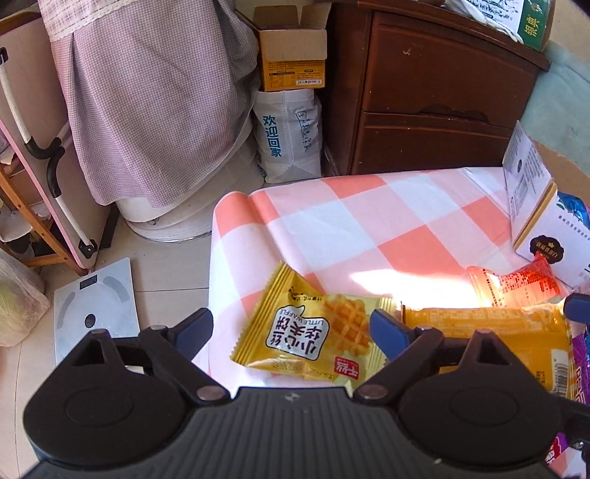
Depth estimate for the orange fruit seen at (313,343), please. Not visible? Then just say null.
null
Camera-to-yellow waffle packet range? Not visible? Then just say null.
approx. 14.4 centimeters
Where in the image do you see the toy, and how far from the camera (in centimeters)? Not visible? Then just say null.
null
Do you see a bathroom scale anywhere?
yes
